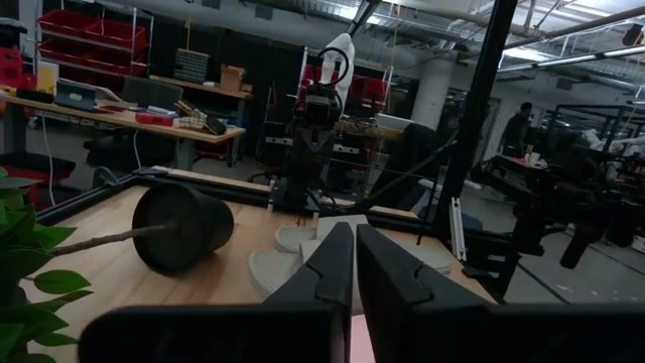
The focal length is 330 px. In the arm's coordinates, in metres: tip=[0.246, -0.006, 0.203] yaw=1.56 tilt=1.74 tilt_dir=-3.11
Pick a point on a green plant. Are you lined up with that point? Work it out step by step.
Green plant: pixel (30, 240)
Where the gripper would land if lowered straight down: below the image
Offset right in the image ~ -0.187 m
Offset up in the image ~ 0.092 m
Image right, in the arm's axes = (cos(yaw), sin(yaw)) = (cos(1.56), sin(1.56)) = (0.011, 1.000)
Image up, in the arm's axes = (-sin(yaw), cos(yaw)) = (-1.000, 0.011)
Move = offset right * image right + offset up * image up = -0.187 * (0.011, 1.000) + 0.092 * (-1.000, 0.011) = (-0.094, -0.186) m
Target = tip + move = (0.246, -0.006) + (-0.094, -0.186) = (0.152, -0.192) m
Length of the move = sqrt((-0.094)**2 + (-0.186)**2) = 0.208 m
Lined up (within 0.02 m)? 0.208 >= 0.02, so no
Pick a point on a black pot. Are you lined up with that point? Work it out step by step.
Black pot: pixel (173, 205)
Where the gripper would land if lowered straight down: below the image
Offset right in the image ~ -0.200 m
Offset up in the image ~ 0.331 m
Image right, in the arm's axes = (cos(yaw), sin(yaw)) = (cos(1.56), sin(1.56)) = (0.011, 1.000)
Image up, in the arm's axes = (-sin(yaw), cos(yaw)) = (-1.000, 0.011)
Move = offset right * image right + offset up * image up = -0.200 * (0.011, 1.000) + 0.331 * (-1.000, 0.011) = (-0.333, -0.196) m
Target = tip + move = (0.246, -0.006) + (-0.333, -0.196) = (-0.087, -0.202) m
Length of the move = sqrt((-0.333)**2 + (-0.196)**2) = 0.386 m
Lined up (within 0.02 m)? 0.386 >= 0.02, so no
